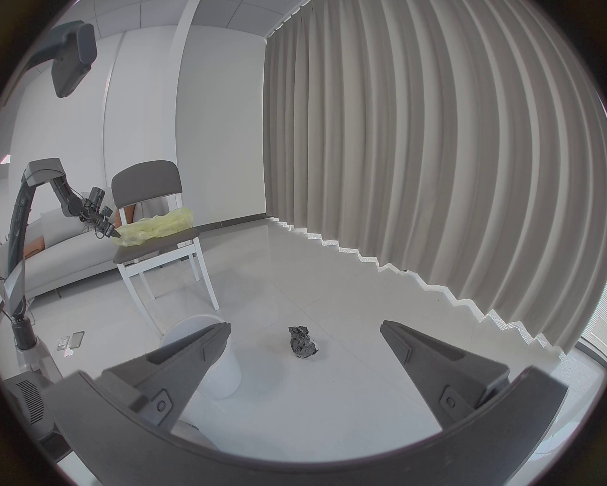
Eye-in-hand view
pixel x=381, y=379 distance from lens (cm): 46.0
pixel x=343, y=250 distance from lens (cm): 146.8
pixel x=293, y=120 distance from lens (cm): 153.7
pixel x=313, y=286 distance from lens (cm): 100.0
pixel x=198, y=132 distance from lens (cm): 154.6
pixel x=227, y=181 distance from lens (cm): 197.6
